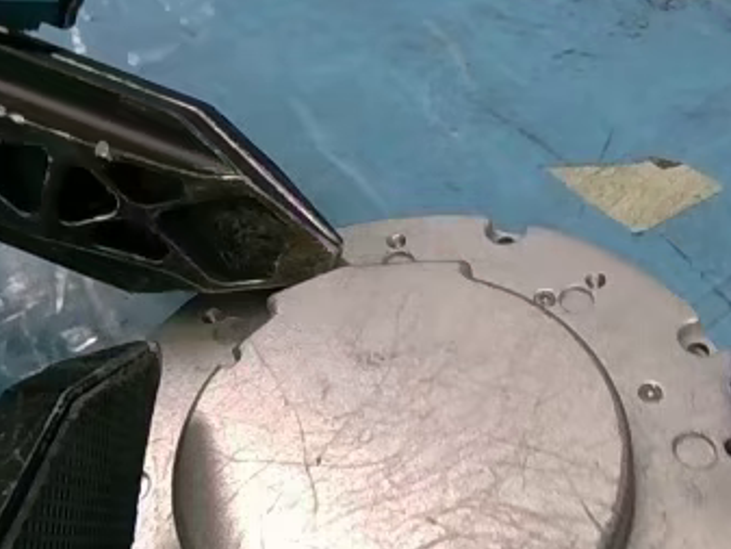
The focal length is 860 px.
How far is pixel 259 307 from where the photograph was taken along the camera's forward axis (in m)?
0.129

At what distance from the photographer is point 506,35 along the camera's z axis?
0.241 meters

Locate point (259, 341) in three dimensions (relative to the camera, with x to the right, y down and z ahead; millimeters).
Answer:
(-14, 9, 117)

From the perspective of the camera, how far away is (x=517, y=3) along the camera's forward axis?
0.252 meters

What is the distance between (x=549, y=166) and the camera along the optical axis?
0.203 meters

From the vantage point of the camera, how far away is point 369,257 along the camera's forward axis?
0.446 ft

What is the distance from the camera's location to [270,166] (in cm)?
12.7

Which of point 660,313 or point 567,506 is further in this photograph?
point 660,313

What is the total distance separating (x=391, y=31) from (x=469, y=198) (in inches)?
3.00

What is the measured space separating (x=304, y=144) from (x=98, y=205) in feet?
0.330

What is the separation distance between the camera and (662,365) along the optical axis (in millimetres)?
115

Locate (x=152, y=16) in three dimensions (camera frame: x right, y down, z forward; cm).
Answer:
(-6.8, -8.3, 27.5)

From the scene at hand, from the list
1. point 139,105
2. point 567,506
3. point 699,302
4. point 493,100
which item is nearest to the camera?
point 567,506

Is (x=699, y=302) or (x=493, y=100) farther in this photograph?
(x=493, y=100)

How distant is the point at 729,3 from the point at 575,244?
144 millimetres

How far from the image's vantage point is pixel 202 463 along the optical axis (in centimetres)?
10.3

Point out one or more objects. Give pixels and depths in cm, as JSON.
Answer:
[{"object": "lid", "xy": [408, 471], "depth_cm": 9.8}]
